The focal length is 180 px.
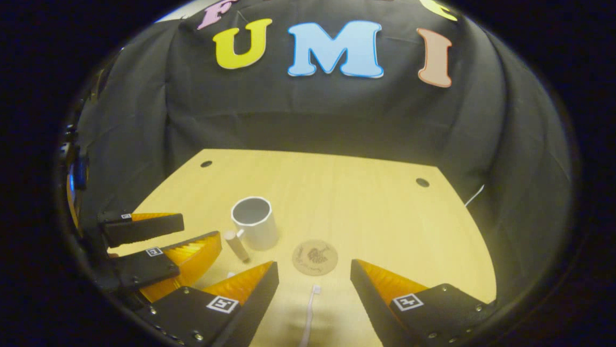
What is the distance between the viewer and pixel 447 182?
53.0 centimetres

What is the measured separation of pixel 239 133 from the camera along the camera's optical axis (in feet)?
2.58

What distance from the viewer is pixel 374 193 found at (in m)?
0.48

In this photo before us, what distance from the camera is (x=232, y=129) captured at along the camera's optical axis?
78.0 cm

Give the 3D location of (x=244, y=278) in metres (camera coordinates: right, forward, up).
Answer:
(-0.050, 0.101, -0.089)

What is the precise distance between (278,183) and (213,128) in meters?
0.58

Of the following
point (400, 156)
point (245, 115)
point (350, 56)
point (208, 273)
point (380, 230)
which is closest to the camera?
point (208, 273)

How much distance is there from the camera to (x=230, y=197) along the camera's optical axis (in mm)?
457

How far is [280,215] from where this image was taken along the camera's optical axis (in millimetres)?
401

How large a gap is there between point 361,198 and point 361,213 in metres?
0.06

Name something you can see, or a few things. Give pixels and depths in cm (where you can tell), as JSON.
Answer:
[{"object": "cup", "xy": [254, 222]}, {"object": "counter", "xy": [374, 212], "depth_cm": 41.0}, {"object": "coaster", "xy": [315, 258], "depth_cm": 29.8}, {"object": "toothbrush", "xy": [308, 319]}]

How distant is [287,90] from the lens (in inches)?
25.11

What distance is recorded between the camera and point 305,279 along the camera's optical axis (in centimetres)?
25.5

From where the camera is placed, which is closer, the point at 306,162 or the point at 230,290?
the point at 230,290

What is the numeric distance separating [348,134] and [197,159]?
68.4 cm

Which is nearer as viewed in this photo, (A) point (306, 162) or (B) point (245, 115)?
(A) point (306, 162)

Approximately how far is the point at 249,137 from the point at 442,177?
2.943 feet

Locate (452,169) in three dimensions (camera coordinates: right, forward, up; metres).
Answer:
(0.617, 0.543, 0.032)
